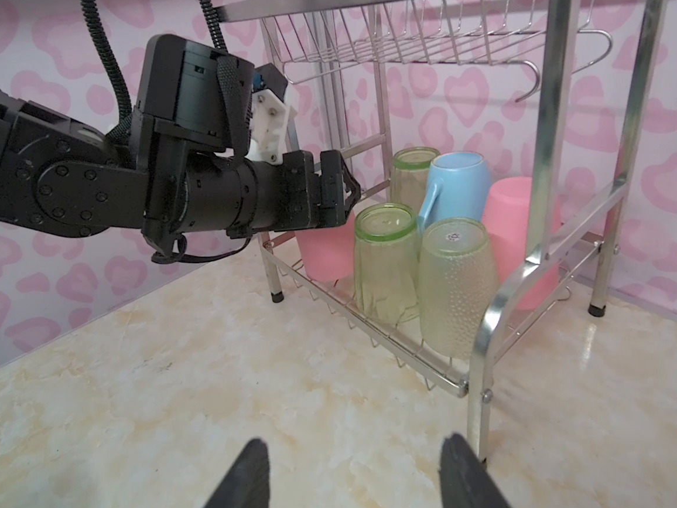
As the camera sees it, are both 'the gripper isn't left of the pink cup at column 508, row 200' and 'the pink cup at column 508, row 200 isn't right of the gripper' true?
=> no
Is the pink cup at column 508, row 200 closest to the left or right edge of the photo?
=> right
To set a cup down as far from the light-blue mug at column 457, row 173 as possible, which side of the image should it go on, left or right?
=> left
